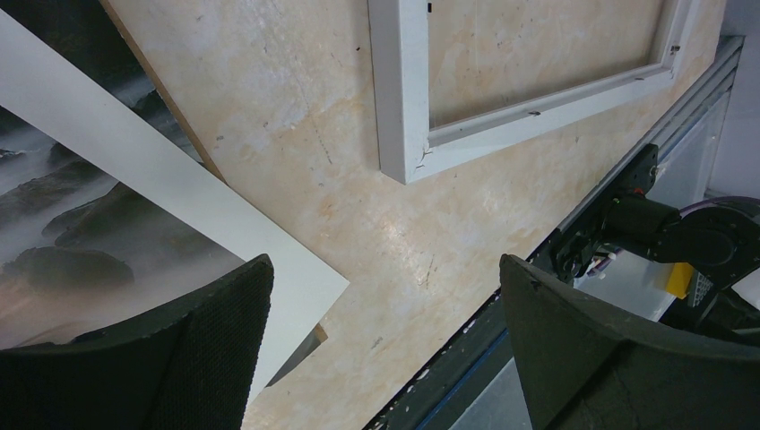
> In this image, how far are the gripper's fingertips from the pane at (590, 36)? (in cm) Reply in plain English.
The gap from the gripper tips to the pane at (590, 36) is around 28.8 cm.
